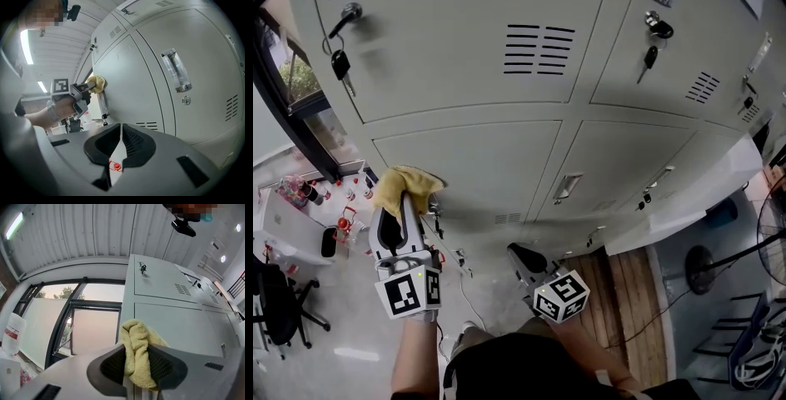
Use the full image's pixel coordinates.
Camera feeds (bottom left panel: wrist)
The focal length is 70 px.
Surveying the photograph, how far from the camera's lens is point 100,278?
1.58m

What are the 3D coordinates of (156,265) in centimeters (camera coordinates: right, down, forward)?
(19.7, -22.7, 37.2)

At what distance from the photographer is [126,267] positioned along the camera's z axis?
1.36 m

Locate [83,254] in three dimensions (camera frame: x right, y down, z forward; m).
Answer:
(-0.891, -1.071, 1.407)

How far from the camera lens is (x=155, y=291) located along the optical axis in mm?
212

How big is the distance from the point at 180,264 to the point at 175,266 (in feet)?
4.65

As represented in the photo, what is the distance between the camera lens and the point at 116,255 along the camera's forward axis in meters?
1.39

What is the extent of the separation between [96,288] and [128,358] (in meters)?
1.49

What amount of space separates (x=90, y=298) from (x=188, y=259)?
210.4 cm

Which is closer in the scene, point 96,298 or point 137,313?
point 137,313

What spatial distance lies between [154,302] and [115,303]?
889 millimetres

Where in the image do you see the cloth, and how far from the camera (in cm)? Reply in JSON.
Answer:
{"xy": [137, 352], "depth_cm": 8.3}

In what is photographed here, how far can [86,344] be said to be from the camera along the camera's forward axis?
0.88 metres

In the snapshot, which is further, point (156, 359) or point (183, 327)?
point (183, 327)

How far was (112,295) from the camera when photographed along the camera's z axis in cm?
131.1

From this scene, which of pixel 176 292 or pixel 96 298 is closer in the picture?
pixel 176 292

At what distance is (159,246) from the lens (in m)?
1.11

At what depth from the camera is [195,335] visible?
0.366ft
